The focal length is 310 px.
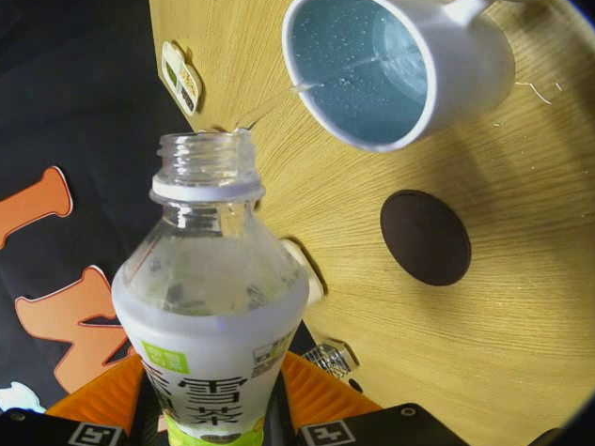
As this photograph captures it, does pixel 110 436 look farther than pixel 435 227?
No

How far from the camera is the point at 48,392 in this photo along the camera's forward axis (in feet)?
1.68

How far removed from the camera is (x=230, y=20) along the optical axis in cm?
32.4

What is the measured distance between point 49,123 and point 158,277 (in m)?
0.93

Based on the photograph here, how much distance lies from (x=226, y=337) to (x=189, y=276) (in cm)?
2.1

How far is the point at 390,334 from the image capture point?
16.32 inches

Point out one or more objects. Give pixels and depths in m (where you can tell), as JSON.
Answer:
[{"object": "dark round coaster", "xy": [425, 238], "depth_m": 0.299}, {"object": "wooden table", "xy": [524, 295]}, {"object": "clear plastic bottle", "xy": [206, 286]}, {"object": "white mug", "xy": [403, 56], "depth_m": 0.188}]

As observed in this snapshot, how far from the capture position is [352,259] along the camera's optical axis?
0.42 m

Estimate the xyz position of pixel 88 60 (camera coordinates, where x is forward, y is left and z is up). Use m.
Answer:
(0.687, 0.620, 0.619)

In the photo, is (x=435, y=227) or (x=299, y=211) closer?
(x=435, y=227)

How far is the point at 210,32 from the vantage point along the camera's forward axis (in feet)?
1.23

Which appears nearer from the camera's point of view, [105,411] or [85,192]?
[105,411]

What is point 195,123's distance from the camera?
25.60 inches

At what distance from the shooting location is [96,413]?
6.8cm

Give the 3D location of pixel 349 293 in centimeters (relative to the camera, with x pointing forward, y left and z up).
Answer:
(46.2, -8.4, -12.2)

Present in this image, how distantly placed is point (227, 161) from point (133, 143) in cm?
77.3

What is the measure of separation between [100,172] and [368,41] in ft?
2.41

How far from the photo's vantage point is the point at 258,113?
41.4 centimetres
